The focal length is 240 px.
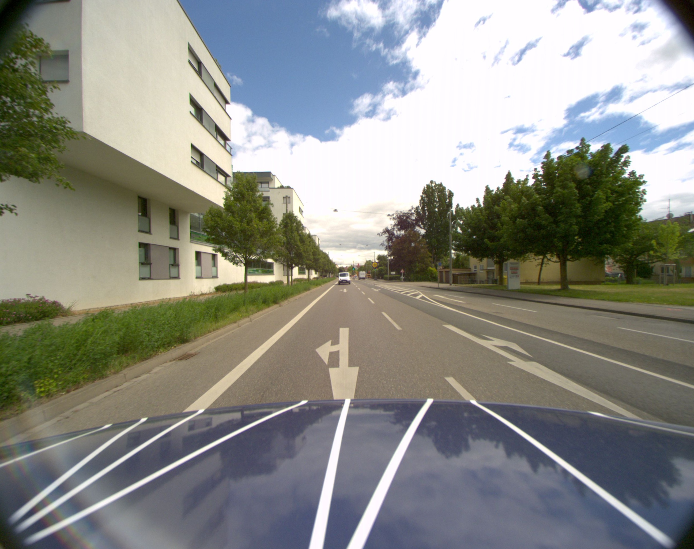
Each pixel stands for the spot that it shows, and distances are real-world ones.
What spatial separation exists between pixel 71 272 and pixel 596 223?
92.1 ft

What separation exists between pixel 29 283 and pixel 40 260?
99 centimetres

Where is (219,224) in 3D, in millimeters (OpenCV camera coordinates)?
(-6138, -2522, 11601)

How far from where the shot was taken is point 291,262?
23000 mm

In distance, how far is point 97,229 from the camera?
39.8ft

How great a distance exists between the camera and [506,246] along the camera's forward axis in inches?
813

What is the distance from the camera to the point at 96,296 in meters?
12.1

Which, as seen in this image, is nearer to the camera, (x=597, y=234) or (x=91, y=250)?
(x=91, y=250)

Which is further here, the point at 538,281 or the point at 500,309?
the point at 538,281

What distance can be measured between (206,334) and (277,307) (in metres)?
5.83

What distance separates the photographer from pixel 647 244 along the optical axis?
24453 millimetres

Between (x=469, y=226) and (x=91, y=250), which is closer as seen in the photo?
(x=91, y=250)

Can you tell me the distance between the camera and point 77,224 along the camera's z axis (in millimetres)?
11220

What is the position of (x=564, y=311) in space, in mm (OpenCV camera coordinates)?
(9900, 1561, 11145)

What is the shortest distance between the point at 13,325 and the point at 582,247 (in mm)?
28846

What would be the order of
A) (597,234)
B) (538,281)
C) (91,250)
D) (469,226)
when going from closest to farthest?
(91,250) < (597,234) < (469,226) < (538,281)

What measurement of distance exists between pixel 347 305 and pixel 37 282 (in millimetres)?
12934

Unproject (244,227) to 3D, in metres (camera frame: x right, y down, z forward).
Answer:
(-4.98, -2.38, 11.64)

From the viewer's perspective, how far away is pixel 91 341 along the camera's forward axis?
4.01m

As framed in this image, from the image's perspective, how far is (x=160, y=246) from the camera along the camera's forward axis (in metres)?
16.3

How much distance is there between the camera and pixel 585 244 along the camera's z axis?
15467mm

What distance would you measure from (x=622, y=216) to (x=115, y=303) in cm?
2911

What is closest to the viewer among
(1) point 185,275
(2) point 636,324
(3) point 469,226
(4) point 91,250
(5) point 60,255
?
(2) point 636,324
